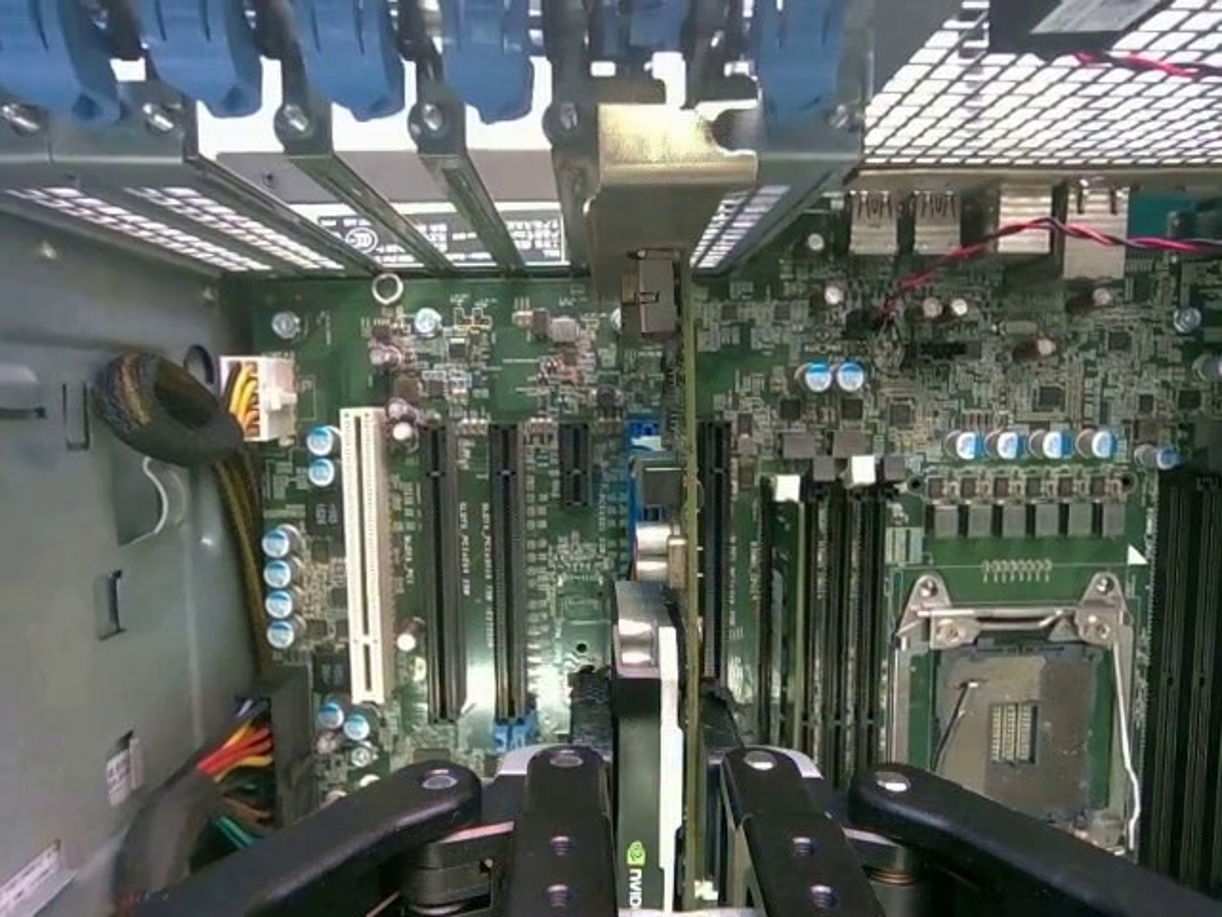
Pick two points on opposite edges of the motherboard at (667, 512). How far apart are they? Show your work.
Real size ≈ 27.3 cm
Edges: (265, 486), (1153, 544)
Size in pixels = √((1153 − 265)² + (544 − 486)²) = 890 px
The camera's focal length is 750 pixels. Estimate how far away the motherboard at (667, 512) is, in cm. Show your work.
Depth = focal length × real size / size in pixels = 750 × 27.3 / 890 = 23.0 cm
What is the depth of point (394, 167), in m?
0.124
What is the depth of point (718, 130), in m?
0.113
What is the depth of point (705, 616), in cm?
22.9
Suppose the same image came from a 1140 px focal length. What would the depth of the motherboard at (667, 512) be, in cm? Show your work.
Depth = focal length × real size / size in pixels = 1140 × 27.3 / 890 = 35.0 cm
